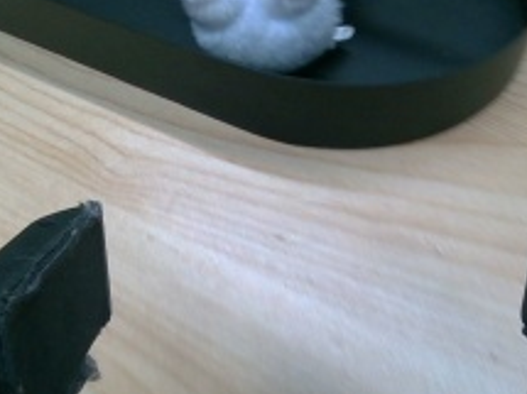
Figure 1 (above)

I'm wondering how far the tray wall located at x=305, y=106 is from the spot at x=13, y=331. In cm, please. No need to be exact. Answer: 12 centimetres
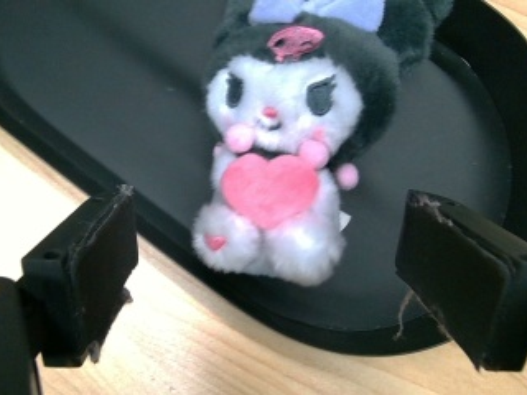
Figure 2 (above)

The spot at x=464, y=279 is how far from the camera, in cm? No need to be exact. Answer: 8 centimetres
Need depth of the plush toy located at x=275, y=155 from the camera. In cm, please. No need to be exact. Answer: 13 centimetres
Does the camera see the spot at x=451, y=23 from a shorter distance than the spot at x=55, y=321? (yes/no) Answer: No
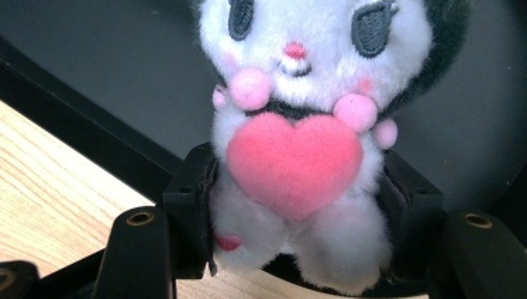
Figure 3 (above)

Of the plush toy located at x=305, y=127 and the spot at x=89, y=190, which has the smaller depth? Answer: The plush toy located at x=305, y=127
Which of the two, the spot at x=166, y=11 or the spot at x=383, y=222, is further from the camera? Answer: The spot at x=166, y=11
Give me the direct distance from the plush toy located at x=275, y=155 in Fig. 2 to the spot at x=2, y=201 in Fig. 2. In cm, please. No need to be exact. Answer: 14 centimetres
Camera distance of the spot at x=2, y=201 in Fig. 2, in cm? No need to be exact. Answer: 16 centimetres
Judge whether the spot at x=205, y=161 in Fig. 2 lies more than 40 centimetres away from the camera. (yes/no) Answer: No
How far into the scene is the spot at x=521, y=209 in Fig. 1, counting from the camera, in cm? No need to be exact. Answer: 17 centimetres
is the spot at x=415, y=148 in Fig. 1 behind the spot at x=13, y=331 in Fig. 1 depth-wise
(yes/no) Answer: Yes
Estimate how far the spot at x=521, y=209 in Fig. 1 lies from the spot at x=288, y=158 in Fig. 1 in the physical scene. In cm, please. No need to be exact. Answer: 8 centimetres
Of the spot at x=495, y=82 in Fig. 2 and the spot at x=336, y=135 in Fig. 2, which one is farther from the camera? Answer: The spot at x=495, y=82 in Fig. 2
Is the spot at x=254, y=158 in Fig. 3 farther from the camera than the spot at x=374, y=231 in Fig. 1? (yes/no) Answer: No
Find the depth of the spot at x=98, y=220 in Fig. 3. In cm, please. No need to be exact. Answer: 14 centimetres
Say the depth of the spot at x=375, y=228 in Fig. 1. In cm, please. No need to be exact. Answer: 16 centimetres
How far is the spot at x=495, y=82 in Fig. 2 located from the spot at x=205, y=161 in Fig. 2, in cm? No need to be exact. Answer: 13 centimetres
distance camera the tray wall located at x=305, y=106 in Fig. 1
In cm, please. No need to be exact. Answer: 17 centimetres
